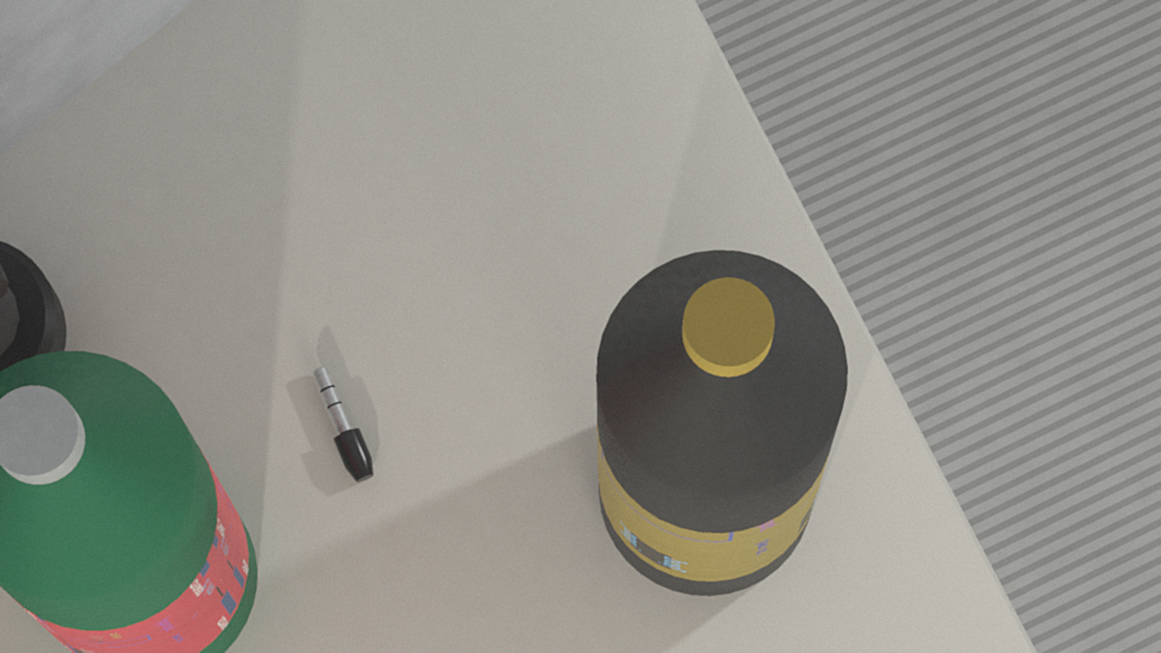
<question>If I'm looking through this camera, how far away is the surface at column 89, row 649? I need it in meters.</question>
<answer>~1.39 metres.</answer>
<question>Checking: how far is the bottle near column 115, row 513 from my camera right now? I need it in meters.</question>
<answer>~1.24 metres.</answer>
<question>Estimate, in the real 3D scene, the distance from the bottle near column 115, row 513 to the surface at column 132, row 386. I need it in meters.</question>
<answer>~0.05 metres.</answer>
<question>Report the point-to-point distance between the surface at column 367, row 591 and the plug near column 346, row 435. I need it in meters.</question>
<answer>~0.06 metres.</answer>
